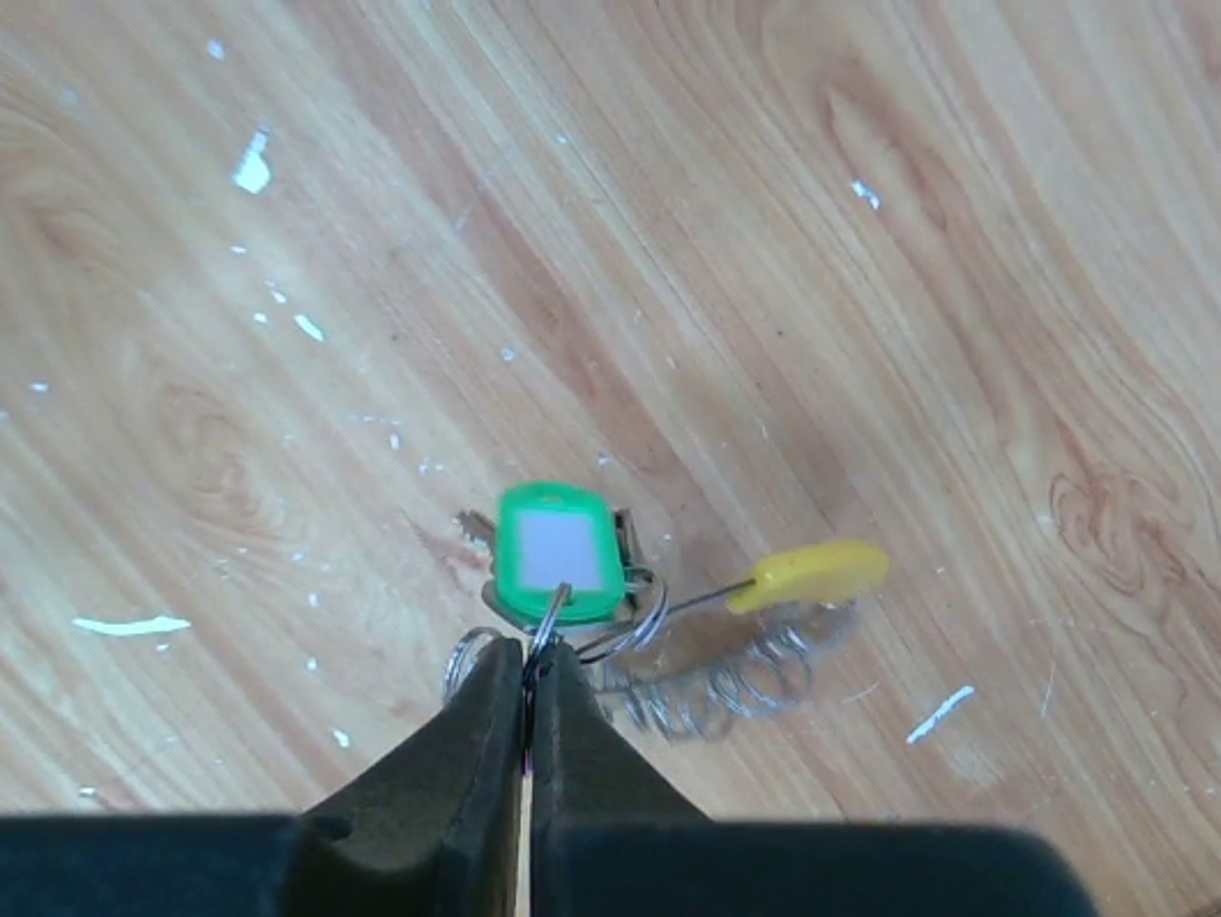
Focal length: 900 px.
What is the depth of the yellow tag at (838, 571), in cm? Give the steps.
True span ≈ 4.0 cm
Edges: (752, 581), (887, 566)
Apparent span = √((887 − 752)² + (581 − 566)²) = 136 px
Distance = focal length × true span / apparent span = 900 × 4.0 / 136 = 26.5 cm
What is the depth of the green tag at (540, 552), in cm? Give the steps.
True span ≈ 2.3 cm
Edges: (495, 551), (619, 556)
Apparent span = √((619 − 495)² + (556 − 551)²) = 124 px
Distance = focal length × true span / apparent span = 900 × 2.3 / 124 = 16.7 cm
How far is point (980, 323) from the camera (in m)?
0.243
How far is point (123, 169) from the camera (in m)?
0.231
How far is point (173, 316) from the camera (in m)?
0.243
